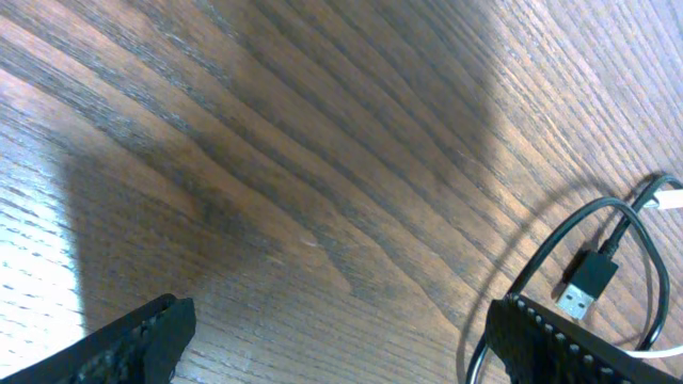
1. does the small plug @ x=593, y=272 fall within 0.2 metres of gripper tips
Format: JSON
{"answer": true}
